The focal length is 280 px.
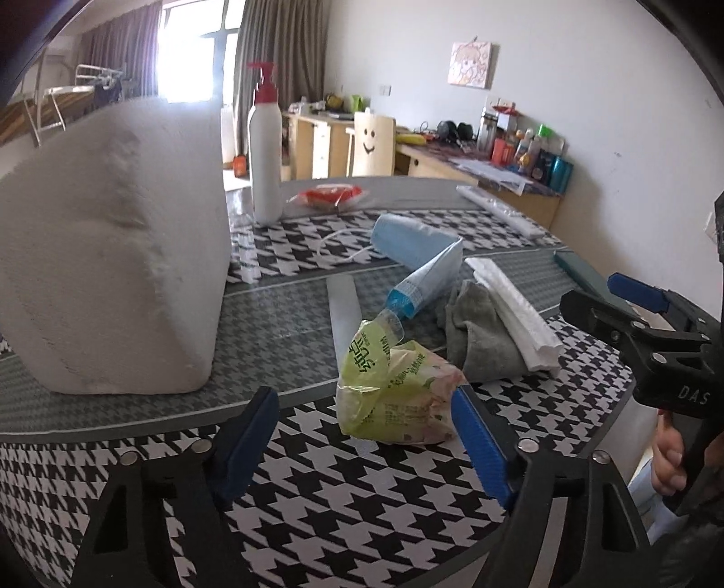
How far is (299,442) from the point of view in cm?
13.9

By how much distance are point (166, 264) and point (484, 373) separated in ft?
0.63

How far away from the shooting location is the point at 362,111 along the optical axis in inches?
79.45

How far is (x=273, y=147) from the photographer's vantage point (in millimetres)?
251

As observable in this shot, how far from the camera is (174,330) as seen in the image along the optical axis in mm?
114

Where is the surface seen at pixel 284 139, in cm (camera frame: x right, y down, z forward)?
(-85.0, -187.7, 246.8)

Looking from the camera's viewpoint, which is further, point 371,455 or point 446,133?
point 446,133

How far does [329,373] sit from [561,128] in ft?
4.25

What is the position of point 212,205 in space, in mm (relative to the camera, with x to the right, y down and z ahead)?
(-115, -83, 177)

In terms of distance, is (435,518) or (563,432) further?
(563,432)

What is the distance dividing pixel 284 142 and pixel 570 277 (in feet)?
9.98

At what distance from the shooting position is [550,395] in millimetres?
174

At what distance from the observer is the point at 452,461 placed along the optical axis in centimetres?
13.7

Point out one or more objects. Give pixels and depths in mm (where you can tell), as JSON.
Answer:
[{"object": "small green packet", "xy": [394, 394], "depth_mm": 133}, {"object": "checked tabletop", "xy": [317, 507], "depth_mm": 113}, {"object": "big white foam box", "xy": [113, 253]}]

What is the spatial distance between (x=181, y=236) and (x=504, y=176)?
936mm

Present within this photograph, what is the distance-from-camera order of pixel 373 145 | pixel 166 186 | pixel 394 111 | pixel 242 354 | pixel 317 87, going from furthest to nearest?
pixel 317 87 > pixel 394 111 > pixel 373 145 > pixel 242 354 > pixel 166 186

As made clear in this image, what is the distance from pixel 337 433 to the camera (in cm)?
14.5

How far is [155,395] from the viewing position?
5.52 inches
